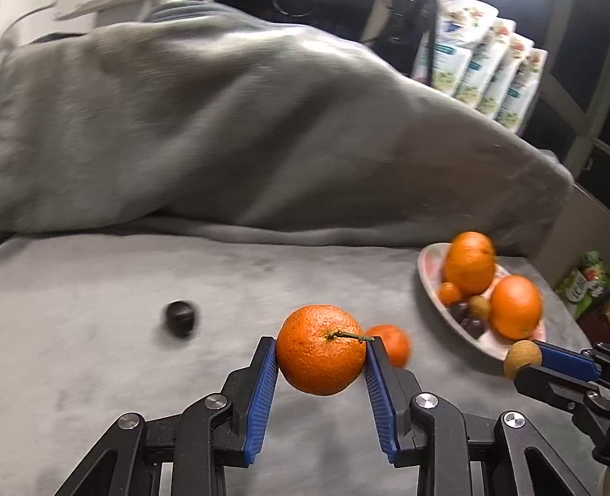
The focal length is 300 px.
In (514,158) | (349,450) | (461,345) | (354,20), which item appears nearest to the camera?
(349,450)

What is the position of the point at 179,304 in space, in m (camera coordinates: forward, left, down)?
(0.191, 0.088, 0.038)

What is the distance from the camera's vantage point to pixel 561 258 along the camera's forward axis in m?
0.543

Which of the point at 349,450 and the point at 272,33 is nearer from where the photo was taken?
the point at 349,450

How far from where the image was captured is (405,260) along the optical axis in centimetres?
33.9

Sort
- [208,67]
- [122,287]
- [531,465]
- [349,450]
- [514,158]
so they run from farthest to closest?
[514,158] → [122,287] → [208,67] → [349,450] → [531,465]

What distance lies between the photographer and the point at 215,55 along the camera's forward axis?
186mm

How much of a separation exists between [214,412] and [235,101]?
0.712ft

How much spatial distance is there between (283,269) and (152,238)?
0.436 ft

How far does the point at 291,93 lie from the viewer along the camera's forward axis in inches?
8.83

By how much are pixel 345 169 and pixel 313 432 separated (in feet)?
0.745

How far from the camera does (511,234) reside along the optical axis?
0.408 metres

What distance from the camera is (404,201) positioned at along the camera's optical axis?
33.1cm

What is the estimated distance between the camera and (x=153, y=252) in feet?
0.818

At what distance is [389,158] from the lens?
0.276 meters

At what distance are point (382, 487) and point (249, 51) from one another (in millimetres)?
324

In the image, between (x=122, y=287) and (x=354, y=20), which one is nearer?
(x=122, y=287)

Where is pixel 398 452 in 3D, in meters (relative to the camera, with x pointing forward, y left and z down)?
(0.058, -0.023, 0.050)

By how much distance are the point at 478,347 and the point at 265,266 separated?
0.205 m

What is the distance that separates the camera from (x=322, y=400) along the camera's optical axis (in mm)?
182

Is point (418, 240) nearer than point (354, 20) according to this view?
Yes

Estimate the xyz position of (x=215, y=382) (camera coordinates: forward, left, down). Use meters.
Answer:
(0.175, 0.060, 0.087)

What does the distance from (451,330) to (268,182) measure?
234mm
